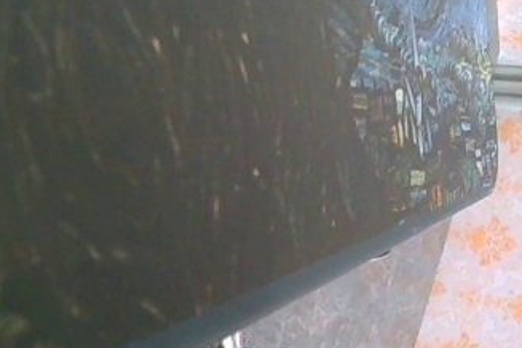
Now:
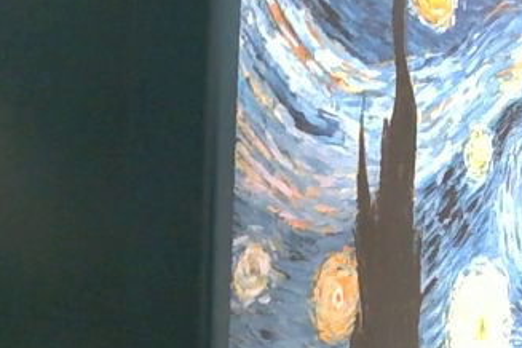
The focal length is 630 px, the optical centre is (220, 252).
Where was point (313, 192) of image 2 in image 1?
out of view
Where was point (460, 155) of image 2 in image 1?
out of view
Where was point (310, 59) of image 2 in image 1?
out of view
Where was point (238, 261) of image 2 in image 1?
out of view
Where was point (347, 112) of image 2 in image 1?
out of view
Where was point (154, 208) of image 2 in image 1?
out of view
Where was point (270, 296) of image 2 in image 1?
out of view
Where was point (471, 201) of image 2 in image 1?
out of view
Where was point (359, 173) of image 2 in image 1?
out of view
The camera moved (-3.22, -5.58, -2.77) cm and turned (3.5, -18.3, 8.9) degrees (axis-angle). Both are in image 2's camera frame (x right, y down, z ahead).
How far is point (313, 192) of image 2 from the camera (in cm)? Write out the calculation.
Same point in image 1: out of view, so can't triangulate
Depth ≈ 7.5 cm
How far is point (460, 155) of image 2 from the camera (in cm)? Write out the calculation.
Same point in image 1: out of view, so can't triangulate
Depth ≈ 9.8 cm
